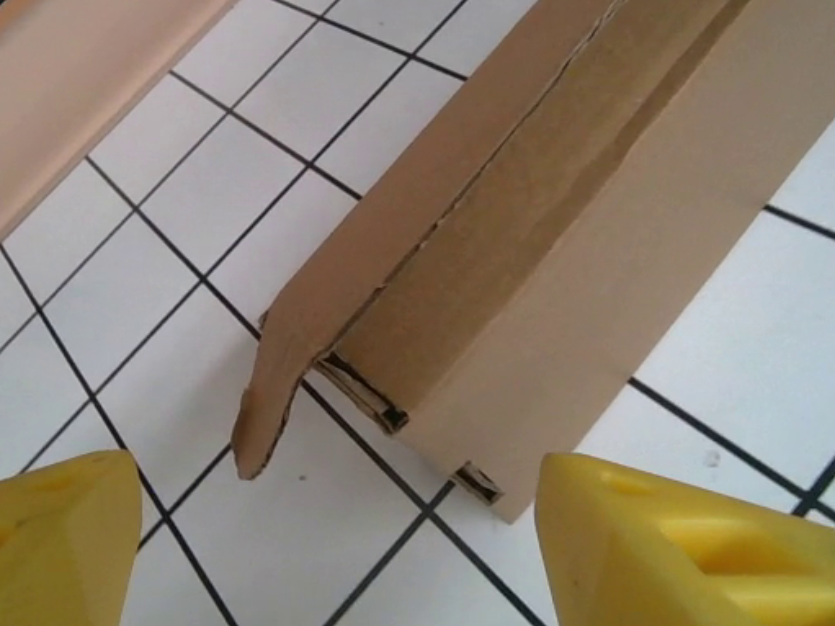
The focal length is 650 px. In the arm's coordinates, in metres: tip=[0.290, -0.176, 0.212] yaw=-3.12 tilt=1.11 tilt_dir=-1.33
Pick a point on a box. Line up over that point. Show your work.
Box: pixel (592, 165)
Where the gripper would land: (546, 611)
Gap right in the picture ≈ 0.049 m
Gap up in the picture ≈ 0.079 m
Picture right, in the arm's axes = (cos(yaw), sin(yaw)) = (cos(-3.12), sin(-3.12)) = (-1.000, -0.022)
Picture up, in the arm's axes = (-sin(yaw), cos(yaw)) = (0.022, -1.000)
Move = gap right × picture right + gap up × picture up = 0.049 × (-1.000, -0.022) + 0.079 × (0.022, -1.000) = (-0.047, -0.080) m
New position = tip + move = (0.290, -0.176) + (-0.047, -0.080) = (0.243, -0.256) m
Distance to move = √((-0.047)² + (-0.080)²) = 0.093 m
Lined up to begin with (within 0.02 m)? 0.093 ≥ 0.02, so no
